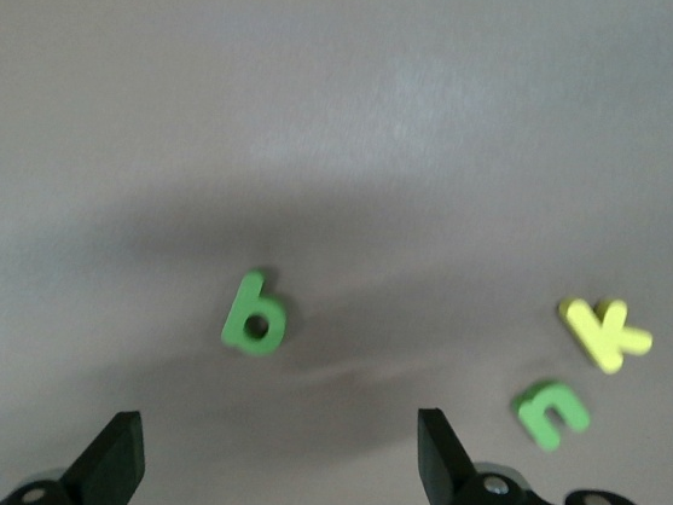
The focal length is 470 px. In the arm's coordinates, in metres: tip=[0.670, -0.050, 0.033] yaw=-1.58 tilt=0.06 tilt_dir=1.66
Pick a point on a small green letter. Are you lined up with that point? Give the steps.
Small green letter: at (254, 329)
Going straight down, the gripper lands at: (290, 376)
Offset right in the image: about -0.015 m
Offset up in the image: about 0.021 m
Image right, in the arm's axes = (cos(yaw), sin(yaw)) = (cos(-1.58), sin(-1.58)) = (-0.009, -1.000)
Image up, in the arm's axes = (-sin(yaw), cos(yaw)) = (1.000, -0.009)
Move = offset right * image right + offset up * image up = -0.015 * (-0.009, -1.000) + 0.021 * (1.000, -0.009) = (0.021, 0.015) m
Goal = tip + move = (0.670, -0.050) + (0.021, 0.015) = (0.691, -0.035) m
Distance to move = sqrt(0.021^2 + 0.015^2) = 0.026 m
Lined up (within 0.02 m)? 0.026 >= 0.02, so no
